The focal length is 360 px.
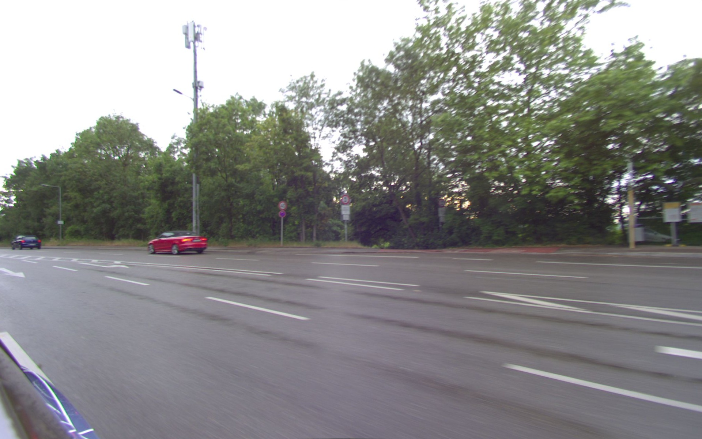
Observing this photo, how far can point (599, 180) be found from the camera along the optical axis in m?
16.7

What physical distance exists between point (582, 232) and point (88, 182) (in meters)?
47.6

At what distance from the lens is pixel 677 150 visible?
16.1 m

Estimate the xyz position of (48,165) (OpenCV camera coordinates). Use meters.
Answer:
(-44.97, -7.75, 55.26)

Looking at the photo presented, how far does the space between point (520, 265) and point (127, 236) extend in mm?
43745

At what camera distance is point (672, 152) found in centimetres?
1596

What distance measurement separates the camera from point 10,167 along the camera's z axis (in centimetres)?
6105

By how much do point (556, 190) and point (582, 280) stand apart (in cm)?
973

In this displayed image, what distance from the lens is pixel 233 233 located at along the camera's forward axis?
2771 centimetres

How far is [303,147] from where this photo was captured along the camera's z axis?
26.2 meters

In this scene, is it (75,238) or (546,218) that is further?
(75,238)

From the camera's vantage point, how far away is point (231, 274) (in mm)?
11093

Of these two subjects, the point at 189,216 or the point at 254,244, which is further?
the point at 189,216

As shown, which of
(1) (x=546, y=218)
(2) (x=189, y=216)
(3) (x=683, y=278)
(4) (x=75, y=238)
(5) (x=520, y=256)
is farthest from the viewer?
(4) (x=75, y=238)

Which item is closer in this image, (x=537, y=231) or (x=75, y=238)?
(x=537, y=231)

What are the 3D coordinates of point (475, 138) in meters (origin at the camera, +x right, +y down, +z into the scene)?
(6.81, -4.06, 19.15)

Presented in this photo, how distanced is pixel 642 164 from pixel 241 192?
82.1 feet

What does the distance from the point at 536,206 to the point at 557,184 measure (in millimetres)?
2915

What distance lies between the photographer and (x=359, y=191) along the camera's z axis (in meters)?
32.5

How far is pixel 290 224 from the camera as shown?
84.9 feet

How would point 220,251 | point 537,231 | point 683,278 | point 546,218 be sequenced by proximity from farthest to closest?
point 220,251 → point 537,231 → point 546,218 → point 683,278

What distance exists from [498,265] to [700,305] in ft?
20.6

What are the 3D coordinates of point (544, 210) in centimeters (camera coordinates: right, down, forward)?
(989, -38, 1818)
